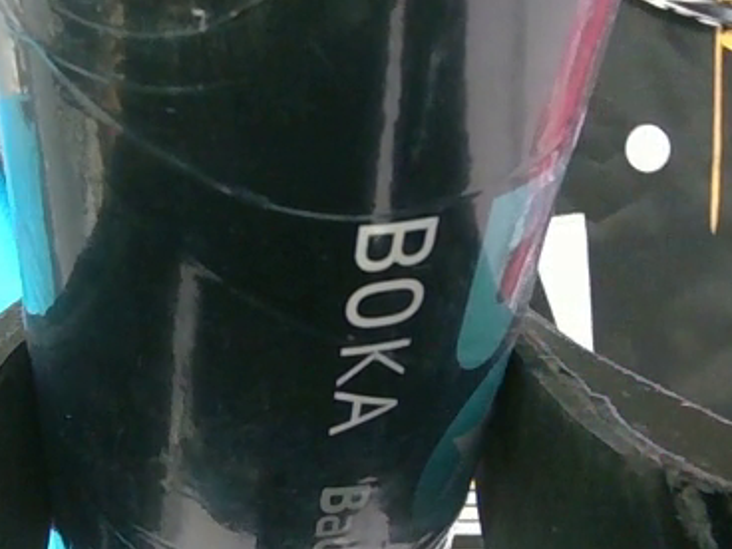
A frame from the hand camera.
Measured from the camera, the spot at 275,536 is 99 millimeters away.
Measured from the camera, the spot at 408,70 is 66 millimeters away.
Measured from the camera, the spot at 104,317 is 85 millimeters away.
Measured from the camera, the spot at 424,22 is 64 millimeters away.
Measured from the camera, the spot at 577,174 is 301 millimeters away.
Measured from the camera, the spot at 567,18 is 72 millimeters away.
